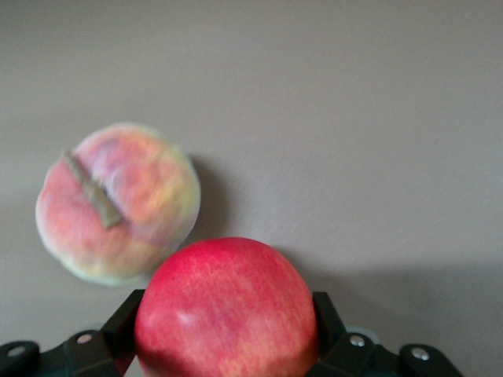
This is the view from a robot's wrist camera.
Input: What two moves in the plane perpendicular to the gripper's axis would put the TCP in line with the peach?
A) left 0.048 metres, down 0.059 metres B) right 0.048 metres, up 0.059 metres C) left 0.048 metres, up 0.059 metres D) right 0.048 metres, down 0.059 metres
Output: C
